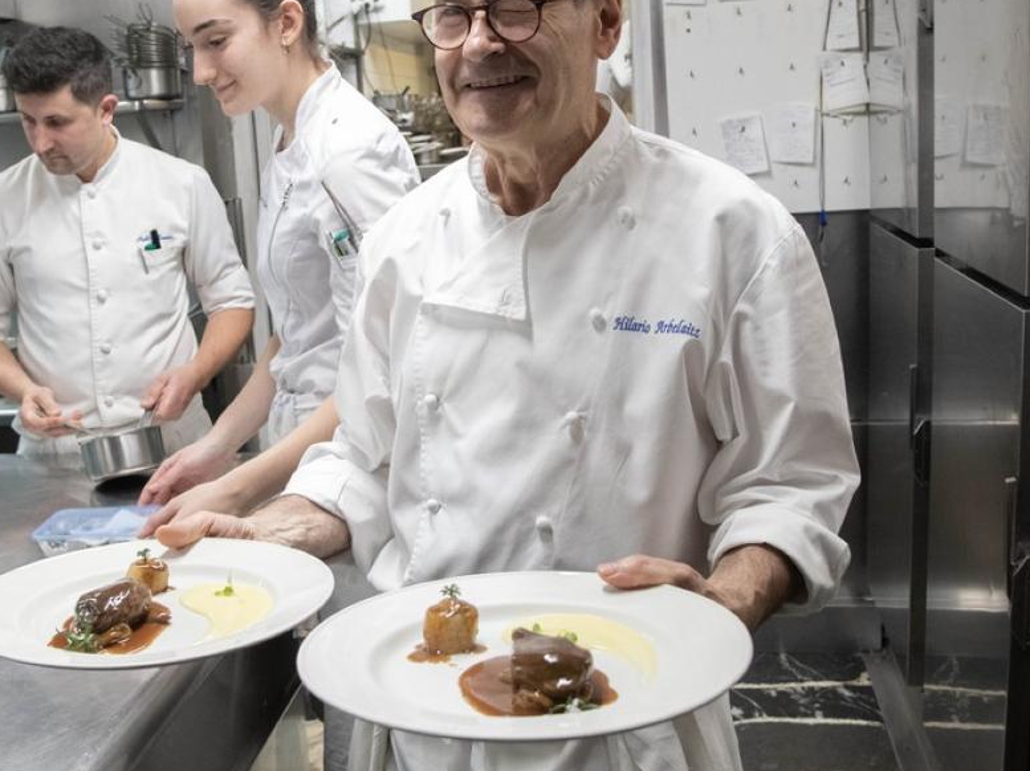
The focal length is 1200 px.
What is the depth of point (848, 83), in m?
3.738
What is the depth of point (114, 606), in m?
1.448
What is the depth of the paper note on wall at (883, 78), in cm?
345.3
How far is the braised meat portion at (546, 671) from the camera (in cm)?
119.1
